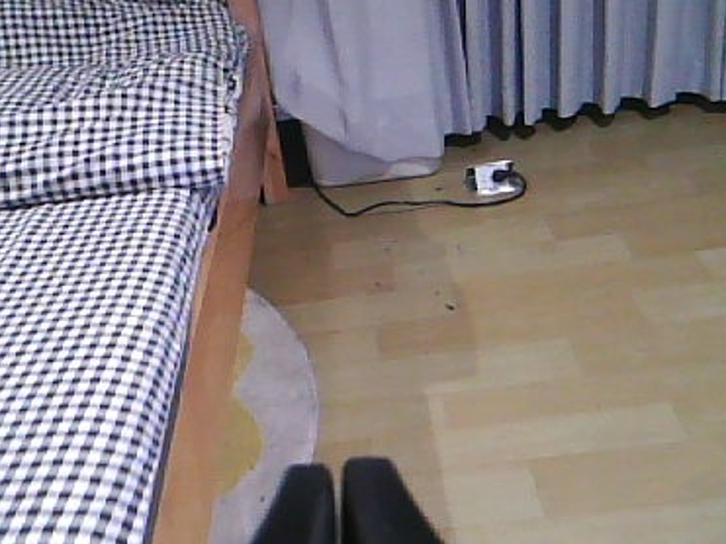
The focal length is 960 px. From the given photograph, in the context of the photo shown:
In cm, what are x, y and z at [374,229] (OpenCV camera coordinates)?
(2.7, -9.8, 227.0)

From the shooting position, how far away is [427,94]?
2.38m

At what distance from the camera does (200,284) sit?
1285mm

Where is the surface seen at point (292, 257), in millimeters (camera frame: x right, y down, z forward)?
(-160, -33, 2199)

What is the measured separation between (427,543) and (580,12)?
256.0cm

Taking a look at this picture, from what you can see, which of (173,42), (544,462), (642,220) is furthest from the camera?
(642,220)

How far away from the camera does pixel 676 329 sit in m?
1.77

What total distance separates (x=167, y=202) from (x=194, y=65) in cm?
38.0

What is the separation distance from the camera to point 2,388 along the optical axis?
97.2 centimetres

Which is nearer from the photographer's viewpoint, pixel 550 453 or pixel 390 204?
pixel 550 453

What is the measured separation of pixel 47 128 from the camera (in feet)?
4.65

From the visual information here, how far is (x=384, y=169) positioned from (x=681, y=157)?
72.2 cm

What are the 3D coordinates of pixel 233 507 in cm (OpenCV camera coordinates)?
(-19.7, 36.1, 147.4)

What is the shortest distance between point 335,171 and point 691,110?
3.202ft

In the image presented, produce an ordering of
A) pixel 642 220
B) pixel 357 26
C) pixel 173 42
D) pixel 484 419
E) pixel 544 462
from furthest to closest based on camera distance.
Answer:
pixel 357 26 > pixel 642 220 > pixel 173 42 > pixel 484 419 > pixel 544 462

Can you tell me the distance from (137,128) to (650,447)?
91.2cm

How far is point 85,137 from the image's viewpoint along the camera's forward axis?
4.587 ft

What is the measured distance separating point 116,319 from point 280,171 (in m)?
1.40

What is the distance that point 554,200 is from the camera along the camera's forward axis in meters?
2.29

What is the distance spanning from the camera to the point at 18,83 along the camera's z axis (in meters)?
1.61

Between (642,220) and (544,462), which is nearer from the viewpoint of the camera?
(544,462)

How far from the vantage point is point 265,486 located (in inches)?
59.53

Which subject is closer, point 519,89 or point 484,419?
point 484,419
